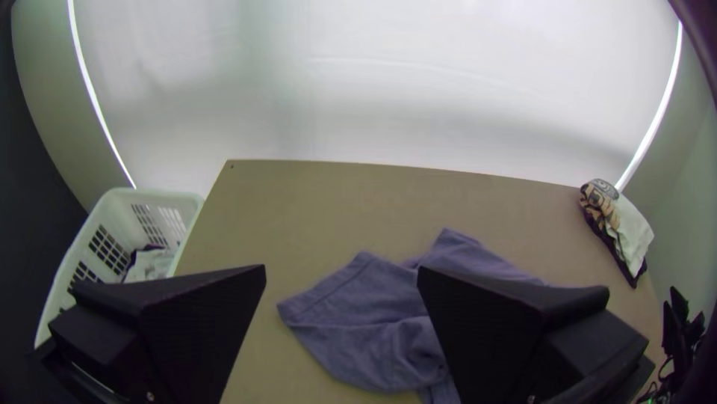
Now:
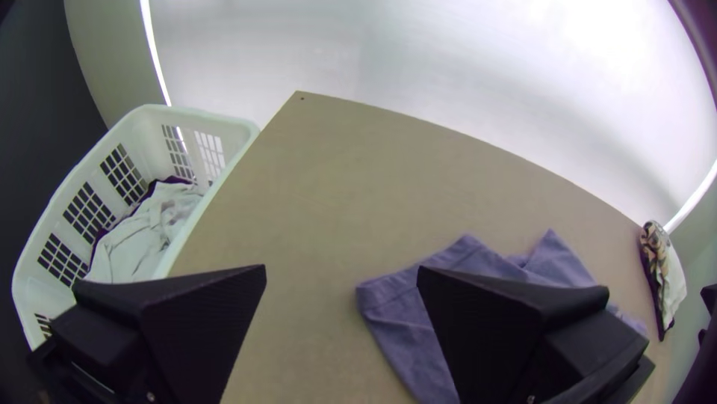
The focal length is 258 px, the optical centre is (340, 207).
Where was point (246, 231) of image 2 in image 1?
hidden
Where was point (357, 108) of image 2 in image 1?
[275, 165]
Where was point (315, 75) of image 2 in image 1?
[240, 144]
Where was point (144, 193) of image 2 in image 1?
[128, 262]
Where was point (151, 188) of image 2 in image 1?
[133, 257]
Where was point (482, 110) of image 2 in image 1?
[382, 138]
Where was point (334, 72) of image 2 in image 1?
[254, 138]
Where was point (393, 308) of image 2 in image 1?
[308, 315]
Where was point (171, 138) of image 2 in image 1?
[140, 213]
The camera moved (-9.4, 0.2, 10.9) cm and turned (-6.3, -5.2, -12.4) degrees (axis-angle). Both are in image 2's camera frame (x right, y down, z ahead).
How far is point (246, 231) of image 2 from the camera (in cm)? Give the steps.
Match in image 1: hidden, so can't triangulate
Depth by eye ≈ 27.8 cm
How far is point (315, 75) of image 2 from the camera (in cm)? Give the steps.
Match in image 1: (240, 144)
Lens distortion: too large to triangulate
Depth by eye ≈ 45.5 cm
